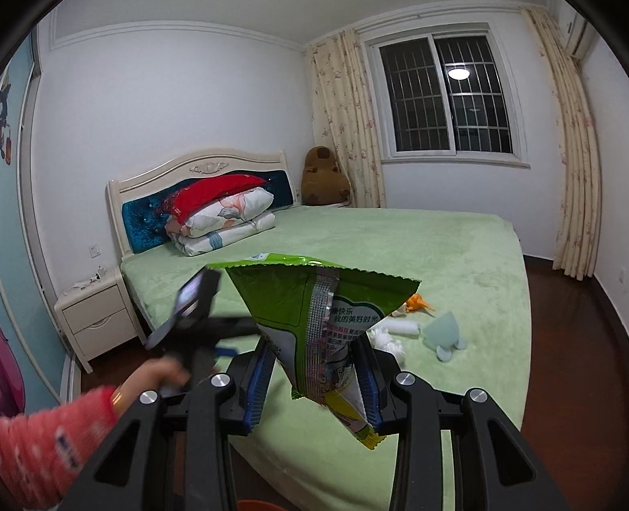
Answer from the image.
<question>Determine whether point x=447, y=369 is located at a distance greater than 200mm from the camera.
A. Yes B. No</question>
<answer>A.</answer>
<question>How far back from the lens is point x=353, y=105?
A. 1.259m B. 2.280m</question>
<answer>B.</answer>
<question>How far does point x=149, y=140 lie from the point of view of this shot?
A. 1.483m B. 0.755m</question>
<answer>A.</answer>
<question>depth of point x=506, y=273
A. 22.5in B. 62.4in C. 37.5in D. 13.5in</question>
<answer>A.</answer>
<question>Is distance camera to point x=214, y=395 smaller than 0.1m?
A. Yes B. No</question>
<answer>A.</answer>
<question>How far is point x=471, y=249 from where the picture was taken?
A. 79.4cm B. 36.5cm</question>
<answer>A.</answer>
